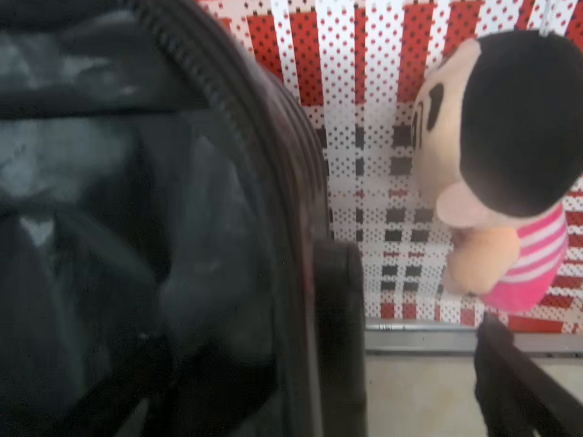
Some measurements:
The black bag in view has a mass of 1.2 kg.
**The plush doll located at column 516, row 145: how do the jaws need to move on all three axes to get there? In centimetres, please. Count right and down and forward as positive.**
9.8, -3.2, 8.7

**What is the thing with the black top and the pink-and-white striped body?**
It is a plush doll.

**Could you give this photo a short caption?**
A soft toy hangs against a red, white and black patterned panel beside a shiny black bag.

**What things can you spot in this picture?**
Black zippered bag, plush doll, patterned perforated panel, tiled floor, gripper

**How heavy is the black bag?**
The black bag has a mass of 1.2 kg.

